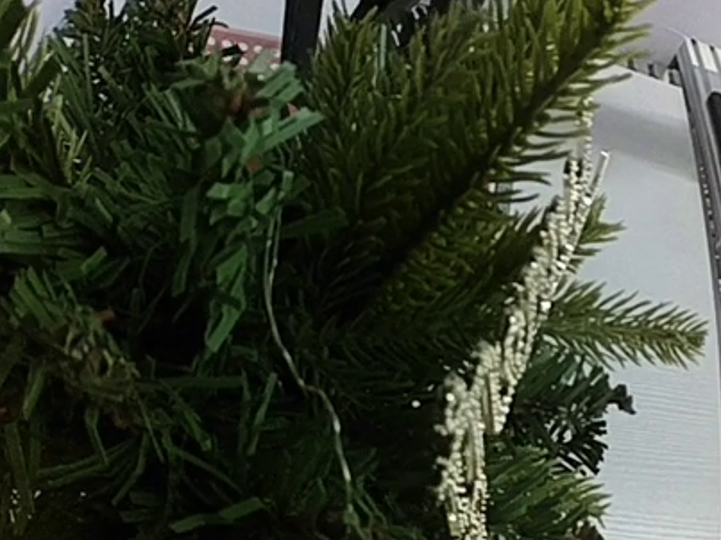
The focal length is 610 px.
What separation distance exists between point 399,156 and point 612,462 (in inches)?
14.79

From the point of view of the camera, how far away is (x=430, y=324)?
114 millimetres

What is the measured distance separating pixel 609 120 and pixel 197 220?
0.592m

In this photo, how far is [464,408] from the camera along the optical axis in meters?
0.094

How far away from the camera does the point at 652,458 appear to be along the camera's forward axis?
1.339ft

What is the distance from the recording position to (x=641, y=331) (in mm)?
155

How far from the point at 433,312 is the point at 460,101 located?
1.58 inches

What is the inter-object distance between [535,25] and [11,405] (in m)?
0.112

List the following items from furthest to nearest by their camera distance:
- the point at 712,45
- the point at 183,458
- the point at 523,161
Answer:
the point at 712,45 > the point at 523,161 > the point at 183,458

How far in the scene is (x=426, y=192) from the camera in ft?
0.372

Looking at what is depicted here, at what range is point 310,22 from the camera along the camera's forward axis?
18.4 centimetres

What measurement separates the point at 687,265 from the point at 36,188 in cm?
54.6

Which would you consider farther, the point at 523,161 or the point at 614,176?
the point at 614,176

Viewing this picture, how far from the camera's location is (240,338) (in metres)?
0.094

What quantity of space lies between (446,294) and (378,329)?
1.5 cm

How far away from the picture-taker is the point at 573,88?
104mm

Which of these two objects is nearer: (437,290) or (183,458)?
(183,458)

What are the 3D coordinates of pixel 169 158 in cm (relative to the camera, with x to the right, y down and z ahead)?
(-3.1, -1.8, 9.3)

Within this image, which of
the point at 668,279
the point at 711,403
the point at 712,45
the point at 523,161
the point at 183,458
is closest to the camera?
the point at 183,458

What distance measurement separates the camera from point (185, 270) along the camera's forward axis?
88 mm

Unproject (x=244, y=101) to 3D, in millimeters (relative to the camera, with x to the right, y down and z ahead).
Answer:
(-18, -26, 91)

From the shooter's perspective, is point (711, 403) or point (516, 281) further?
point (711, 403)

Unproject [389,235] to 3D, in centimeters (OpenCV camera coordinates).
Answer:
(0.6, -0.7, 11.7)
